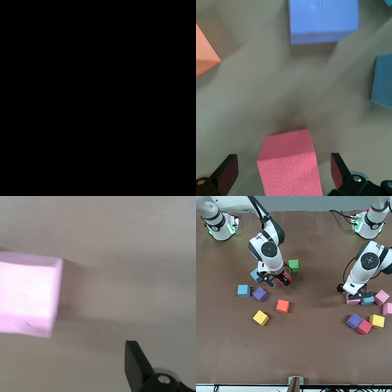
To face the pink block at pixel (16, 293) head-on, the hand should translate 3.2 cm to the left and 3.9 cm up.
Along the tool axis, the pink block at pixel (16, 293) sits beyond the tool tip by 2.1 cm.
